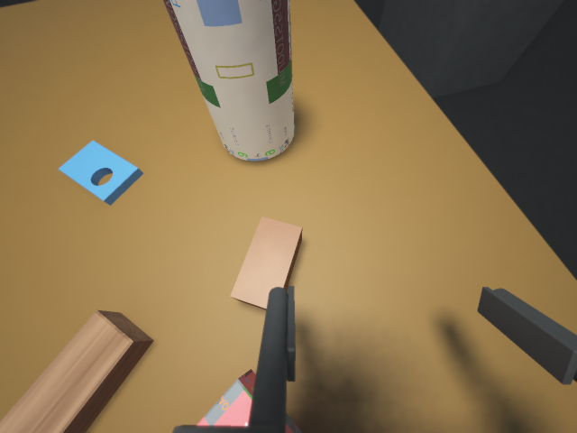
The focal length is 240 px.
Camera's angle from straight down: 26 degrees
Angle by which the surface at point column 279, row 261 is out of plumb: 90 degrees
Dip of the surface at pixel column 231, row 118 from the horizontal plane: 90 degrees
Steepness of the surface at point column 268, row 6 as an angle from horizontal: 90 degrees
